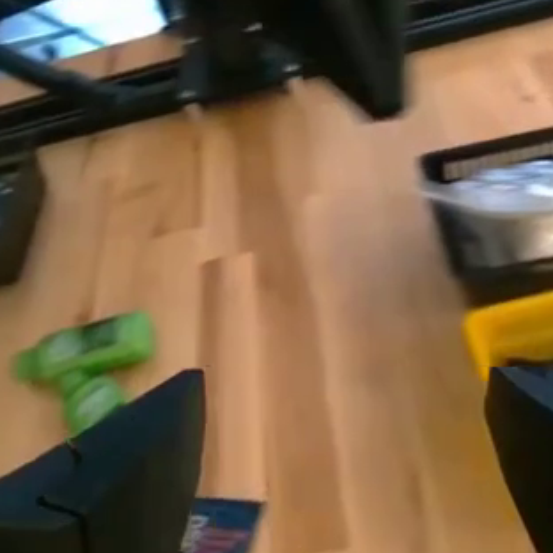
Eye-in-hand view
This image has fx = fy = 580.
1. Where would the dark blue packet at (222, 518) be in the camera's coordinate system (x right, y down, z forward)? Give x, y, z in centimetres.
(-4.5, 12.9, 32.2)
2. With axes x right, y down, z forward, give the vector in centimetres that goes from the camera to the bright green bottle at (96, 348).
(-14.1, 4.1, 39.2)
